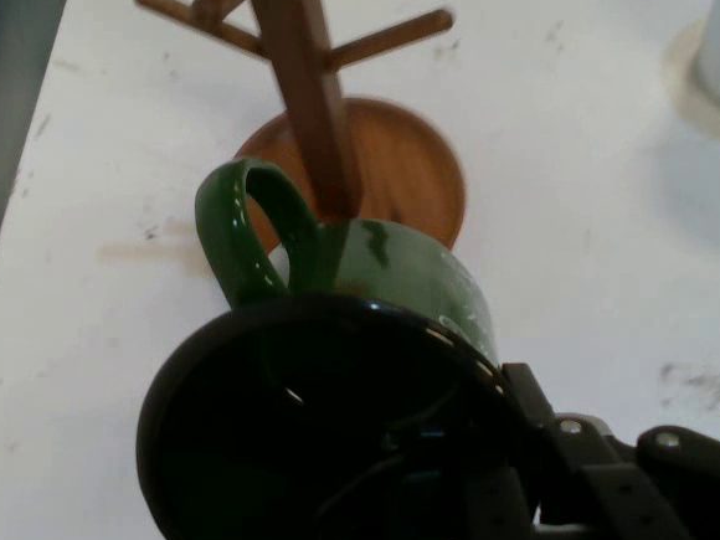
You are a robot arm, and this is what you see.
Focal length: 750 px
point (40, 101) z-depth (millimeters)	545
point (684, 109) depth from viewpoint (millimeters)	464
depth at point (193, 104) (millimeters)	523
